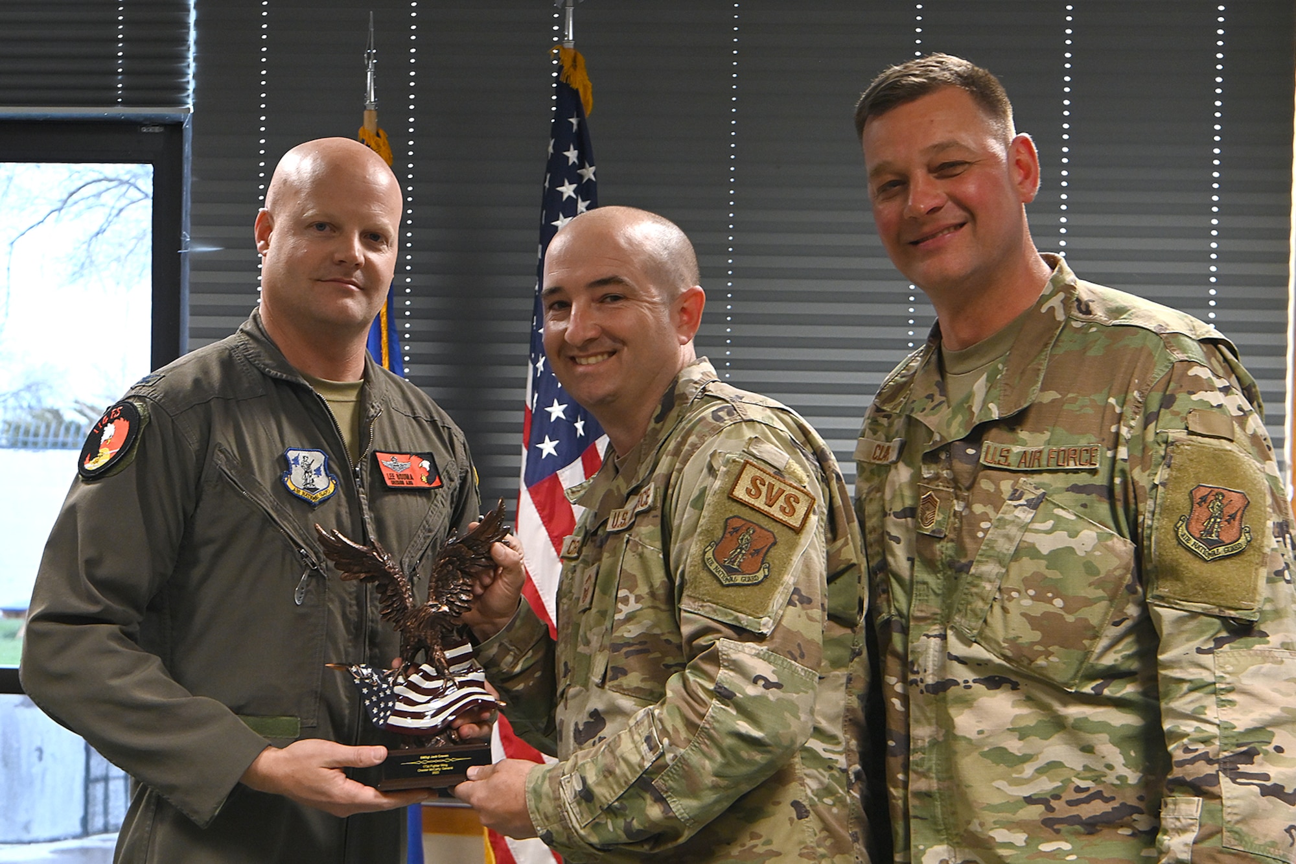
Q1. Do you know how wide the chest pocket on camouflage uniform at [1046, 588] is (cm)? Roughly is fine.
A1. roughly 17 cm

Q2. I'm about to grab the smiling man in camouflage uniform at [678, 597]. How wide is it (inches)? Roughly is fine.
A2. roughly 16 in

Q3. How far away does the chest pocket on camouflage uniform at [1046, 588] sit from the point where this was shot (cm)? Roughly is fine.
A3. roughly 159 cm

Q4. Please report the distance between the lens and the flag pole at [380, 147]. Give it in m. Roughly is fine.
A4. roughly 2.70 m

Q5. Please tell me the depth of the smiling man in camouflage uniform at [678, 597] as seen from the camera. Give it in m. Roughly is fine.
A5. roughly 1.60 m

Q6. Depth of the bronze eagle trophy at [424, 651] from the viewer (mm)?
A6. roughly 1809 mm

